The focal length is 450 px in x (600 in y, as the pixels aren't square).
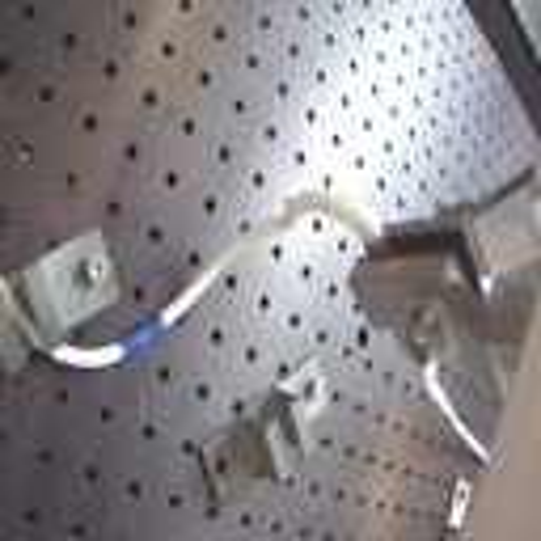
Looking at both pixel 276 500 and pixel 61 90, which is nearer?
pixel 61 90

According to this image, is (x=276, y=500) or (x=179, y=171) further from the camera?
(x=276, y=500)

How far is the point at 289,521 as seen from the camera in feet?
0.92

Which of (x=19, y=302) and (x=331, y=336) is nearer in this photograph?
(x=19, y=302)

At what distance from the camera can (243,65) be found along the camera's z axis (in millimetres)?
259

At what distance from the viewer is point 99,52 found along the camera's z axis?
0.682ft

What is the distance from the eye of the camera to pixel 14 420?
0.602 feet

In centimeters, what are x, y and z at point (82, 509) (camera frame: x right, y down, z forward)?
(-9.9, 9.1, 20.2)

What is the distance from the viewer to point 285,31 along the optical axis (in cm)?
27.8

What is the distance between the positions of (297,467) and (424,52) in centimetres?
28.7

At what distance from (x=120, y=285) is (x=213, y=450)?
0.287 ft

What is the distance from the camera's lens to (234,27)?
0.837ft

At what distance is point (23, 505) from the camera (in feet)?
0.60

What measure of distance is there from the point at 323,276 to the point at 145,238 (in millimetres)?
123

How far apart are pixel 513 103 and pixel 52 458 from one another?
0.55 metres

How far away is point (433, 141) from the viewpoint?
0.37 meters

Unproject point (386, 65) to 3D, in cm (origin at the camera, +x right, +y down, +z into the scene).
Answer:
(9.0, -12.6, 33.6)

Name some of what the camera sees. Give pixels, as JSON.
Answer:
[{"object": "blue band", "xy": [141, 336]}]
